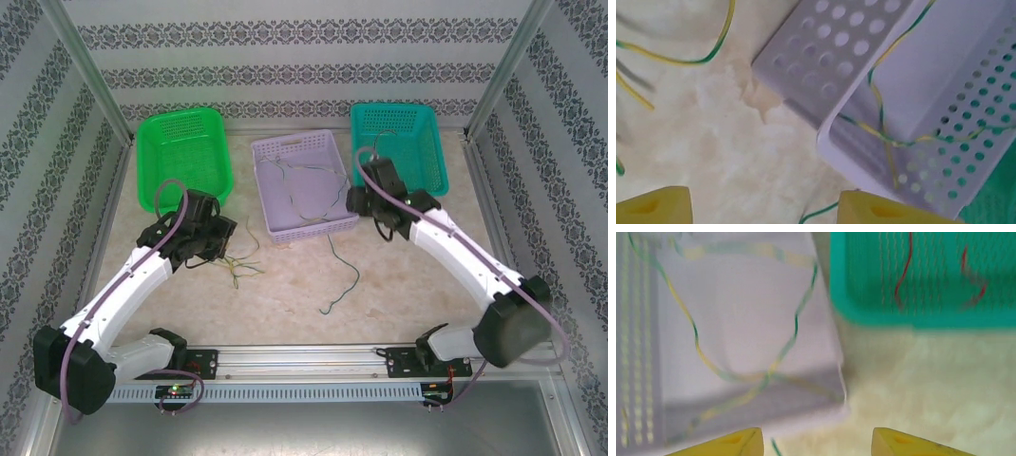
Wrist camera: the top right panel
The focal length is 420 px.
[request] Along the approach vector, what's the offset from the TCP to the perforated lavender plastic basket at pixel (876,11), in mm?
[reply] 142 millimeters
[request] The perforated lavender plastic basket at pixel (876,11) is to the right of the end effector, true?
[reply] Yep
